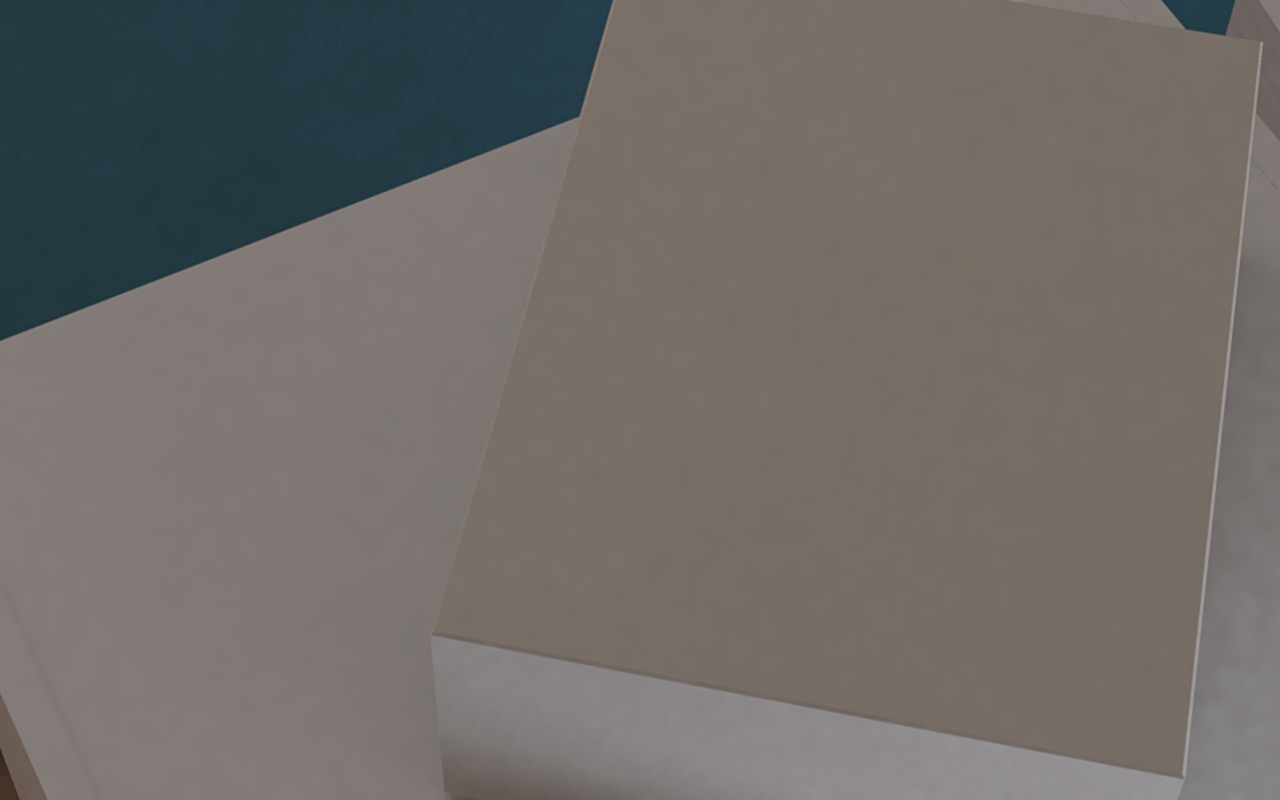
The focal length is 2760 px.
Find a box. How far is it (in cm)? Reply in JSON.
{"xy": [859, 414], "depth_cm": 65.5}
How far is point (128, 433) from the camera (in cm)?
74.4
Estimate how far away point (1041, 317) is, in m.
0.672
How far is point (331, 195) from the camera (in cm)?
257.9
